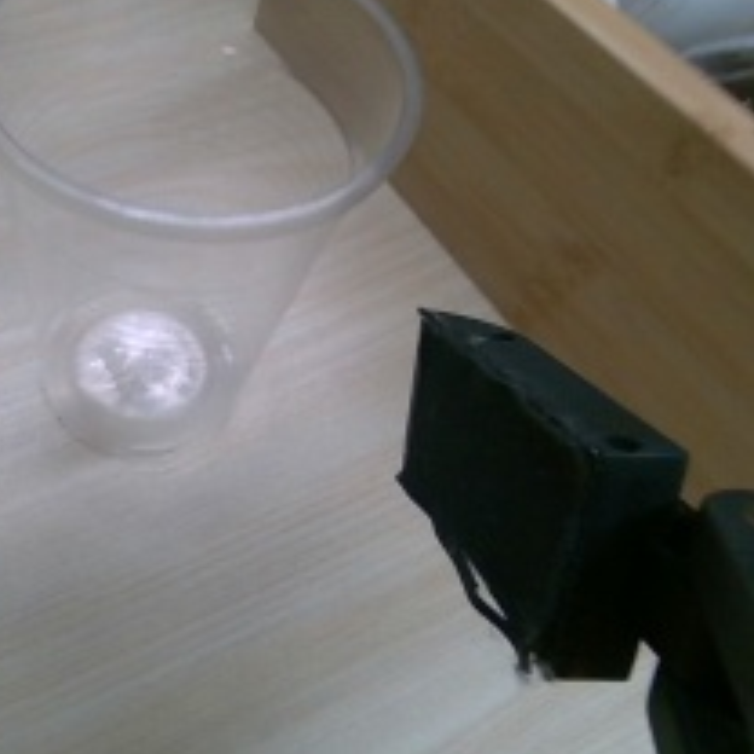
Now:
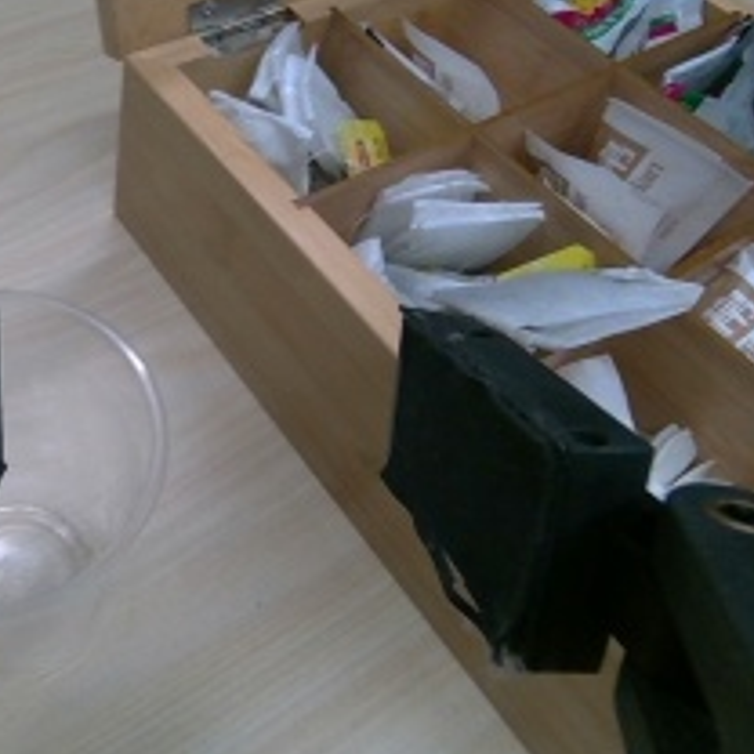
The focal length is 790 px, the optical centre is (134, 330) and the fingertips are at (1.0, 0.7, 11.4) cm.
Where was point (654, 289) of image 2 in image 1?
out of view
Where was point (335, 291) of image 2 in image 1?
[582, 34]
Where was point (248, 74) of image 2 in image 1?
out of view
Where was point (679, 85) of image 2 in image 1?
out of view
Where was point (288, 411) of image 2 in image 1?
[462, 220]
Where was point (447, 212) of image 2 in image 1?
out of view
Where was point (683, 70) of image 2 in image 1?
out of view
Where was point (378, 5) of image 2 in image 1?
out of view
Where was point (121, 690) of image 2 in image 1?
[262, 494]
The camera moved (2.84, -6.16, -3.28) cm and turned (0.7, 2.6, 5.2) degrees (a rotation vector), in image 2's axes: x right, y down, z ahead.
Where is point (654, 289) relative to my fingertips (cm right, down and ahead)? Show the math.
Same point in image 1: out of view, so can't triangulate
Depth ≈ 19.3 cm
Right of the camera = (x − centre x) × depth / focal length = (654 − 134) × 19.3 / 790 = 12.7 cm
Down from the camera = (y − centre y) × depth / focal length = (289 − 330) × 19.3 / 790 = -1.0 cm
From the fingertips = (right, down, depth) − fingertips = (12.7, -1.0, 19.3) − (1.0, 0.7, 11.4) = (11.7, -1.7, 7.9) cm
Between the fingers? no
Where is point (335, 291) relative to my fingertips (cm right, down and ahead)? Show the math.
Same point in image 1: (582, 34)
Lens distortion: small
With the camera's turn undone = (582, 34) rotated by (-0.7, -2.6, -5.2) degrees = (507, 15)
Parallax in y = 15 − 291 = -276 px
Pixels from centre = 15 − 330 = -315 px
Depth = (focal length × move down − pixels from centre × move ahead) / parallax = (790 × (-6.16) − (-315) × (-3.28)) / (-276) = (-4866.4 − 1033.2) / (-276) = -5899.6 / (-276) = 21.4 cm
Right of the camera = (x − centre x) × depth / focal length = (335 − 134) × 21.4 / 790 = 5.4 cm
Down from the camera = (y − centre y) × depth / focal length = (291 − 330) × 21.4 / 790 = -1.1 cm
From the fingertips = (right, down, depth) − fingertips = (5.4, -1.1, 21.4) − (1.0, 0.7, 11.4) = (4.4, -1.8, 10.0) cm
Between the fingers? no
